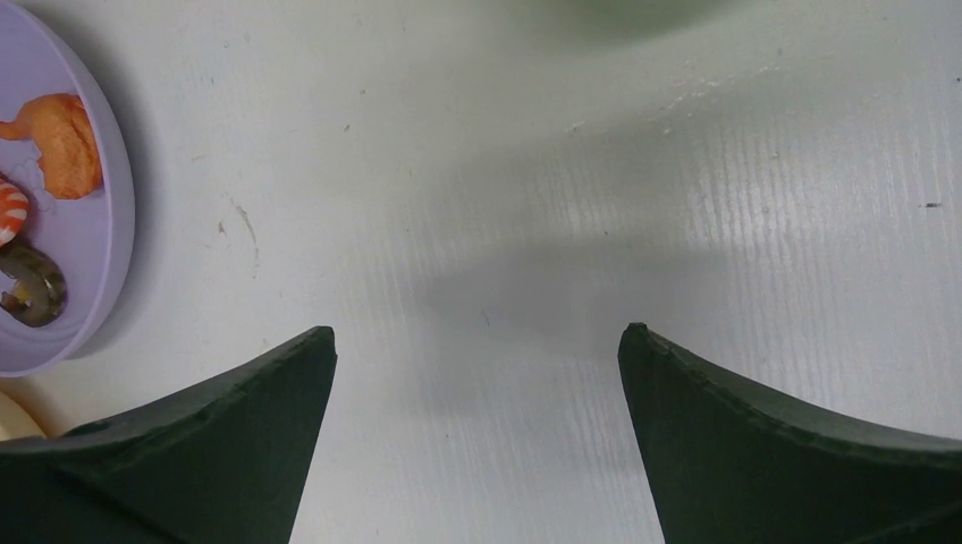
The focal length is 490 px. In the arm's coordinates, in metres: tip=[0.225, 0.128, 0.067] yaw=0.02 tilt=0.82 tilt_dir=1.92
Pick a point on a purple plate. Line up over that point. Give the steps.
Purple plate: pixel (82, 229)
Spot straight below the gripper: (521, 305)
Error right in the picture: about -0.244 m
Error up in the picture: about 0.030 m
Picture right, in the arm's axes = (cos(yaw), sin(yaw)) = (cos(0.02), sin(0.02)) = (1.000, 0.020)
Picture up, in the arm's axes = (-sin(yaw), cos(yaw)) = (-0.020, 1.000)
Move = error right * picture right + error up * picture up = -0.244 * (1.000, 0.020) + 0.030 * (-0.020, 1.000) = (-0.245, 0.025) m
Target = tip + move = (0.225, 0.128) + (-0.245, 0.025) = (-0.020, 0.153) m
Distance to move = sqrt((-0.245)^2 + 0.025^2) = 0.246 m
Lined up to begin with (within 0.02 m)? 0.246 >= 0.02, so no
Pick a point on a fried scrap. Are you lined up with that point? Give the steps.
Fried scrap: pixel (51, 121)
Spot straight below the gripper: (521, 305)
Error right in the picture: about -0.223 m
Error up in the picture: about 0.081 m
Picture right, in the arm's axes = (cos(yaw), sin(yaw)) = (cos(0.02), sin(0.02)) = (1.000, 0.020)
Picture up, in the arm's axes = (-sin(yaw), cos(yaw)) = (-0.020, 1.000)
Move = error right * picture right + error up * picture up = -0.223 * (1.000, 0.020) + 0.081 * (-0.020, 1.000) = (-0.225, 0.077) m
Target = tip + move = (0.225, 0.128) + (-0.225, 0.077) = (0.000, 0.205) m
Distance to move = sqrt((-0.225)^2 + 0.077^2) = 0.238 m
Lined up (within 0.02 m)? 0.238 >= 0.02, so no
